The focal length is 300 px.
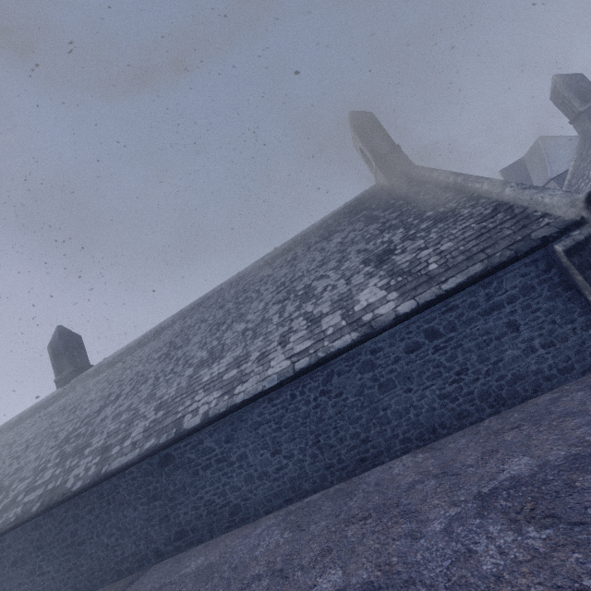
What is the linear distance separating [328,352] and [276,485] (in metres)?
3.77

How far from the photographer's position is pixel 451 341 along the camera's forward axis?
23.0 feet

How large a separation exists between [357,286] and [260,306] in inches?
166

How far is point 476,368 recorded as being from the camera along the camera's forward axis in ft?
22.3

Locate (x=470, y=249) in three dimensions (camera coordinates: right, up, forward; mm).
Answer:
(4483, 1171, 7570)

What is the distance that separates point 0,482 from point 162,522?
1058 centimetres

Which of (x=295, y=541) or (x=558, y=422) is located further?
(x=295, y=541)

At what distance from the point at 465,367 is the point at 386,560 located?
435cm

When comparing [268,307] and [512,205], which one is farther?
[268,307]

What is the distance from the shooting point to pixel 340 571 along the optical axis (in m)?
4.33

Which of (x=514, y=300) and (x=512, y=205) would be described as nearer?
(x=514, y=300)

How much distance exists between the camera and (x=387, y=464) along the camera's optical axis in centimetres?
695

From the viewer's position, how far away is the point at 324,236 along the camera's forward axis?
43.2ft

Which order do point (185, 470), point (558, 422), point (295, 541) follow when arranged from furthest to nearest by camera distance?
point (185, 470) > point (295, 541) > point (558, 422)

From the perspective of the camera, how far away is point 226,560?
6.45 meters

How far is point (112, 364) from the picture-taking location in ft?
57.0

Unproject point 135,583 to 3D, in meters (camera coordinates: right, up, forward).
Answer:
(-4.28, -7.69, 7.90)

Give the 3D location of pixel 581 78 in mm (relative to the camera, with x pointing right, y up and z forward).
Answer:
(20235, 15397, 20922)

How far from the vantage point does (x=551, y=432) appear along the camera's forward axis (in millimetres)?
4922

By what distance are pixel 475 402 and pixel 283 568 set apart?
5.13 metres

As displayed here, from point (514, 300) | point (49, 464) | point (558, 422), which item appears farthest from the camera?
point (49, 464)

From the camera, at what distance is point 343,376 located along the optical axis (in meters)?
7.61

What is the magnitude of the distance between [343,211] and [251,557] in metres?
13.0
